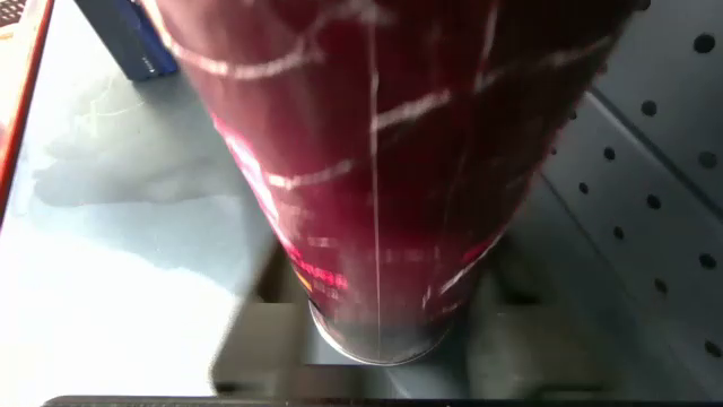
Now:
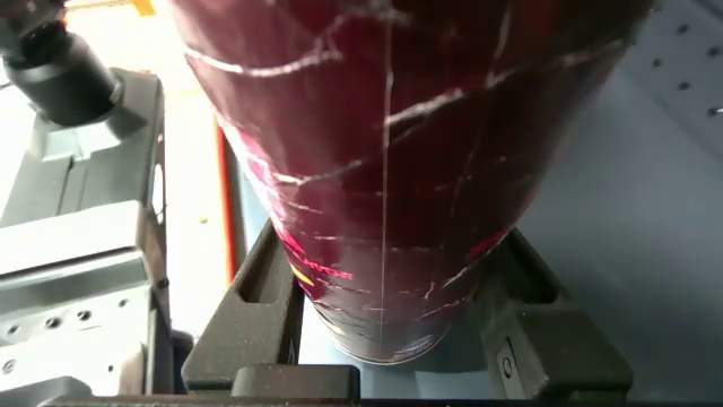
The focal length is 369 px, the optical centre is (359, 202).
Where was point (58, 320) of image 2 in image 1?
out of view
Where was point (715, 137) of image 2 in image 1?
[558, 182]
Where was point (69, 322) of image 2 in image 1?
out of view
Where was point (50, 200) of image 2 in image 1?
out of view
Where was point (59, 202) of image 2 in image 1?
out of view
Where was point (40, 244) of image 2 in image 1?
out of view
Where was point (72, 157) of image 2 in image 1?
out of view
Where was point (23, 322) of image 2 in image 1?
out of view
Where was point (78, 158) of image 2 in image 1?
out of view
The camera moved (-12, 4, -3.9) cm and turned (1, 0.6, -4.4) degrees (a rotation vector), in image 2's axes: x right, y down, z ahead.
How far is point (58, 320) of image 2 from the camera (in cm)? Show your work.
In image 1: out of view, so can't triangulate
Estimated depth ≈ 32.5 cm
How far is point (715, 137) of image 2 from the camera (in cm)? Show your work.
In image 1: (558, 182)
Lens distortion: small
Without the rotation = (558, 182) rotated by (-1, -0.6, 4.4) degrees = (554, 204)
Shift in x = 554 - 715 = -161 px
Pixels from centre = 554 - 359 = 195 px
Depth = (focal length × move right - pixels from centre × move ahead) / shift = (369 × (-12) - 195 × (-3.9)) / (-161) = (-4428 - (-760.5)) / (-161) = -3667.5 / (-161) = 22.8 cm
